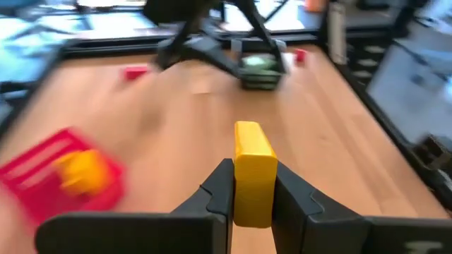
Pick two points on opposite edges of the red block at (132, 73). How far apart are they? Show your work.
Actual size: about 5.1 cm
Endpoints: (124, 74), (146, 72)
Size in pixels = sqrt((146 - 124)^2 + (74 - 72)^2) = 22 px
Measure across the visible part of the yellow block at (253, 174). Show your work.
Actual size: about 1.5 cm
Endpoints: (234, 174), (275, 174)
Size in pixels = 275 - 234 = 41 px
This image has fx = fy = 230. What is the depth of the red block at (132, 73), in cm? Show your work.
Depth = focal length * actual size / size in pixels = 230 * 5.1 / 22 = 53.3 cm
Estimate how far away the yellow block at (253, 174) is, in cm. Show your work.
Depth = focal length * actual size / size in pixels = 230 * 1.5 / 41 = 8.4 cm
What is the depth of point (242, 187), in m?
0.082
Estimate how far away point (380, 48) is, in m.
0.693
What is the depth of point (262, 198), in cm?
8.3
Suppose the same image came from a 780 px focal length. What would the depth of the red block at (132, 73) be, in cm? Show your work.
Depth = focal length * actual size / size in pixels = 780 * 5.1 / 22 = 180.8 cm
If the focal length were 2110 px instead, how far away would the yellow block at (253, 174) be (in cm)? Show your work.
Depth = focal length * actual size / size in pixels = 2110 * 1.5 / 41 = 77.2 cm
